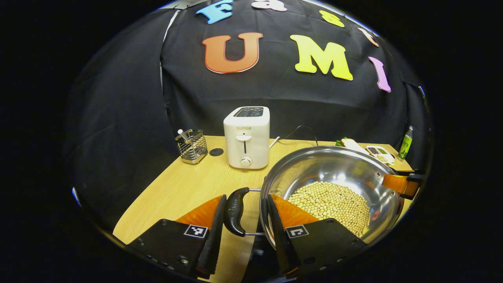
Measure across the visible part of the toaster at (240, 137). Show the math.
Physical size ≈ 11.8 cm
Opposite edges: (225, 137), (268, 137)
Apparent size = 268 - 225 = 43 px
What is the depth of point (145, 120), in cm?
47.3
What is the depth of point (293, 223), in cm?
7.3
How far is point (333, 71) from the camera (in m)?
0.433
